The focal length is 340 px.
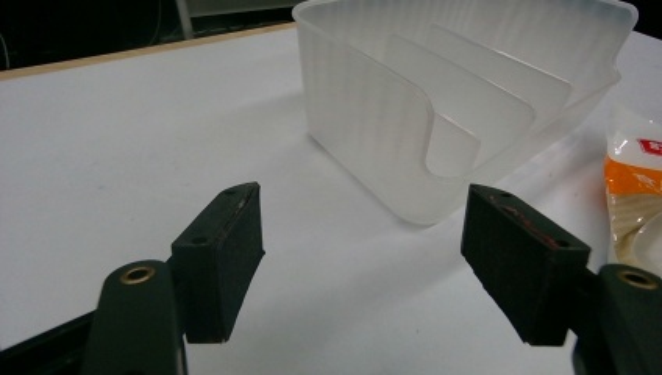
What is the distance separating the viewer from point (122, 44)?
1.332 meters

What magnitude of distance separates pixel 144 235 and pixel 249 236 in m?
0.140

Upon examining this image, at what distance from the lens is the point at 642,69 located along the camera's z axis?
15.46 inches

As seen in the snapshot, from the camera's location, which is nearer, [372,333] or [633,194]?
[372,333]

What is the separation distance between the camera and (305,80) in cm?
22.4

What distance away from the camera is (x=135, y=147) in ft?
0.810

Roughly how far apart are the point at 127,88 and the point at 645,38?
2.117 feet

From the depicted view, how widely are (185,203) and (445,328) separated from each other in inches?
6.59

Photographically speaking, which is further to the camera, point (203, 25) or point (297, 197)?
point (203, 25)

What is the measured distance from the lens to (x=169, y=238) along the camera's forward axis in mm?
195

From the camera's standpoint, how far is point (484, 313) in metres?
0.175

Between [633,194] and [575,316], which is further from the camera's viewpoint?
[633,194]

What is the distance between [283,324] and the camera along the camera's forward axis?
0.165 m

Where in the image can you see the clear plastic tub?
(459,100)

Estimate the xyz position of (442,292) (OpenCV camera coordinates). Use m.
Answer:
(0.060, 0.057, 0.182)

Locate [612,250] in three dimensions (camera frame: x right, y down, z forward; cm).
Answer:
(16.8, 3.8, 20.1)

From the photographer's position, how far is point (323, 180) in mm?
235

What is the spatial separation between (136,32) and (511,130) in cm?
172.3
